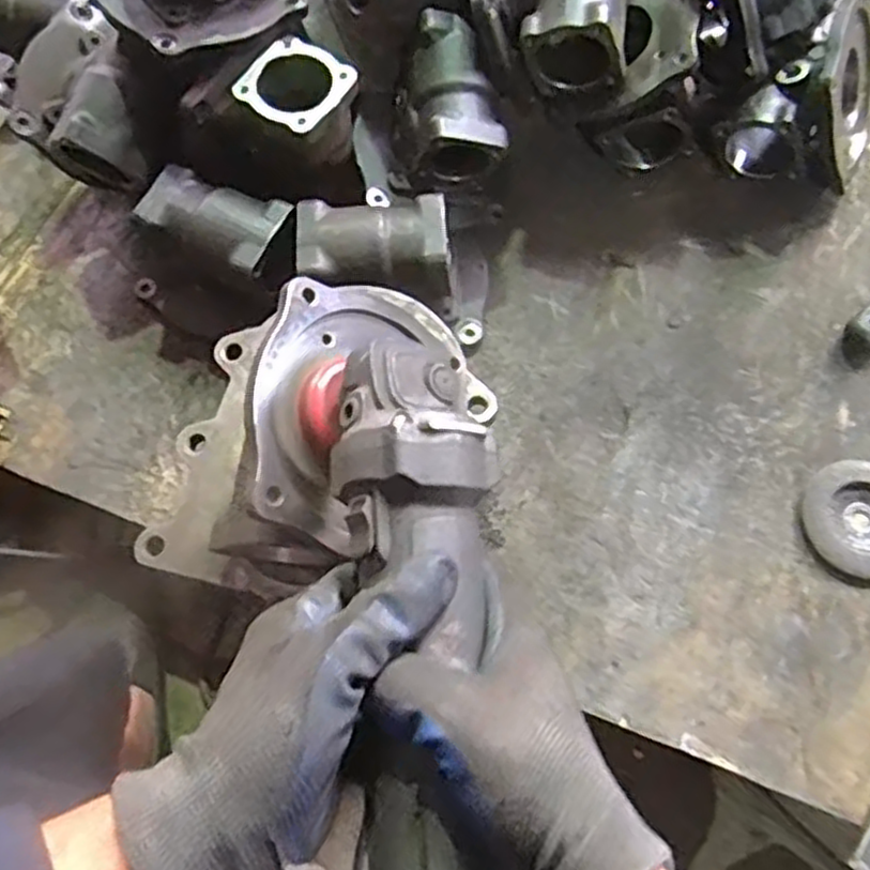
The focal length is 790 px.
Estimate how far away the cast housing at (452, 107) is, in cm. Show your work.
Opposite edges: (426, 8), (475, 180)
Real span ≈ 15.8 cm
Span in the image = √((475 − 426)² + (180 − 8)²) = 179 px
Distance from the camera = focal length × real span ÷ span in the image = 790 × 15.8 ÷ 179 = 69.7 cm
